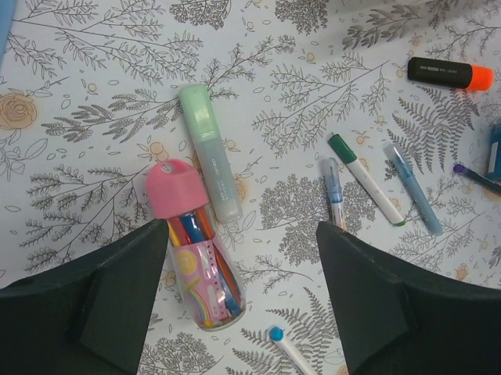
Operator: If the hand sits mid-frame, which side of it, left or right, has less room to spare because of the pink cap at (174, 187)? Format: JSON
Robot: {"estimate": "left"}
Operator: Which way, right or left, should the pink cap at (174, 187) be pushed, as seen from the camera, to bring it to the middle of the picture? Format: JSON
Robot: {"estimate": "right"}
